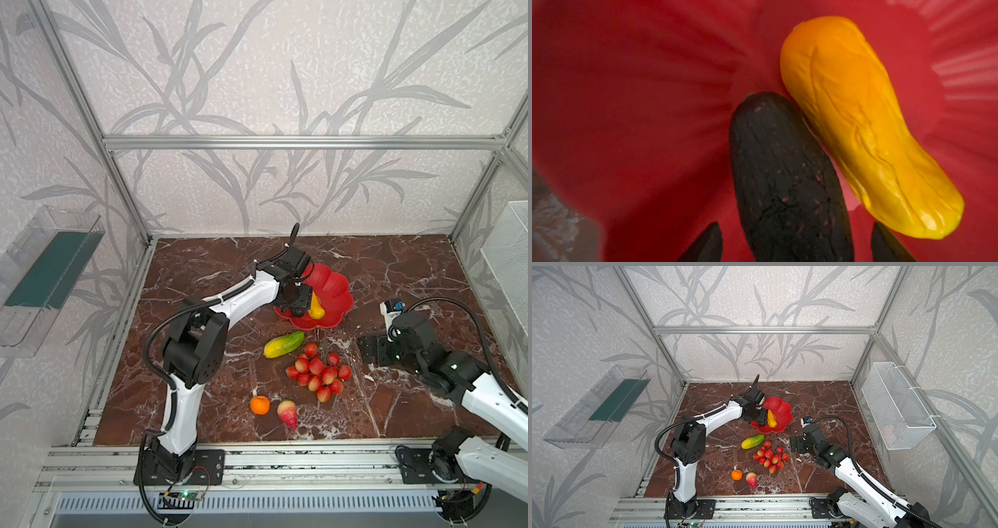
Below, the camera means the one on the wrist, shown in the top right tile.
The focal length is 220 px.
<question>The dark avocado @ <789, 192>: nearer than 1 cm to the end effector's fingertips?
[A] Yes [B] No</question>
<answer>B</answer>
